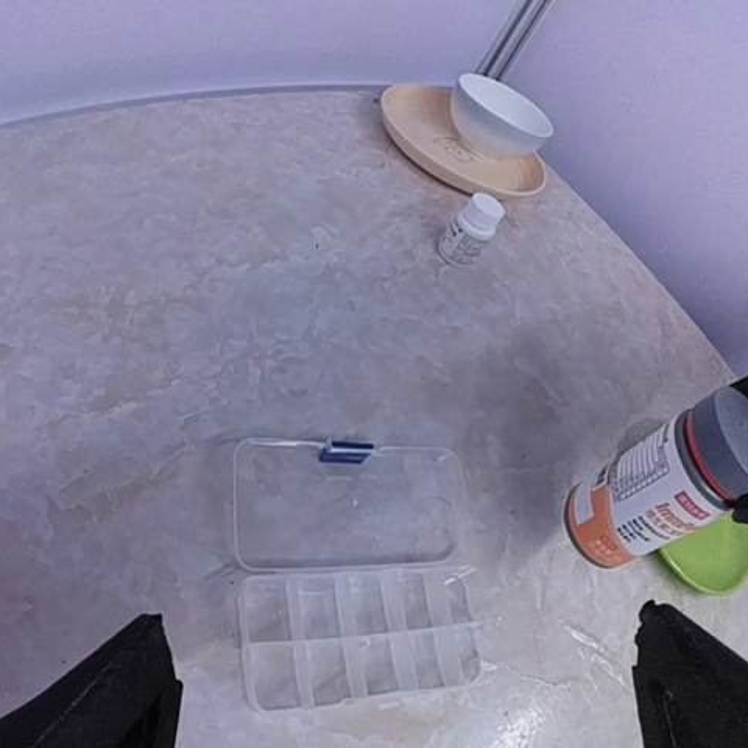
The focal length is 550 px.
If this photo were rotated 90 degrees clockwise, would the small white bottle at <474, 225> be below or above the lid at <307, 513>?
below
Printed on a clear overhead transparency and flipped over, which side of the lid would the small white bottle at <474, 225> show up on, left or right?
left
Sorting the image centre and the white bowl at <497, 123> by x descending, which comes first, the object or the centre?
the object
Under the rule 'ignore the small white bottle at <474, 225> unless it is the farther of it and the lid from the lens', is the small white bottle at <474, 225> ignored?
no
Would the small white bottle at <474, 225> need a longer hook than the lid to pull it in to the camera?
yes
